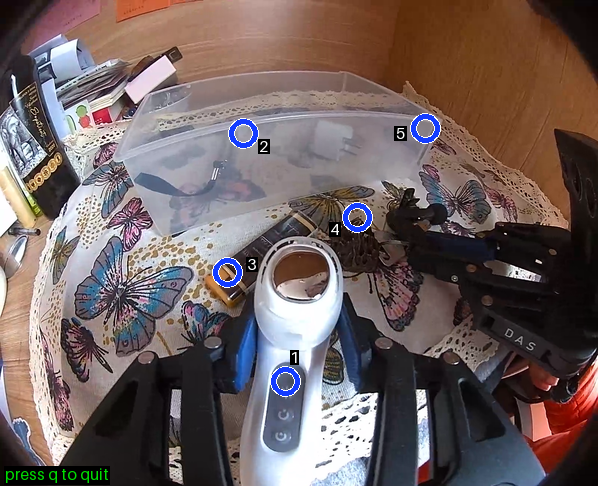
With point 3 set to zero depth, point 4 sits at 5 centimetres.
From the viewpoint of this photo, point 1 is 8 centimetres away.
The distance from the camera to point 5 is 17 centimetres.
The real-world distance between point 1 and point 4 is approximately 13 centimetres.
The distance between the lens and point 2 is 11 centimetres.
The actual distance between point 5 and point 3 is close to 20 centimetres.
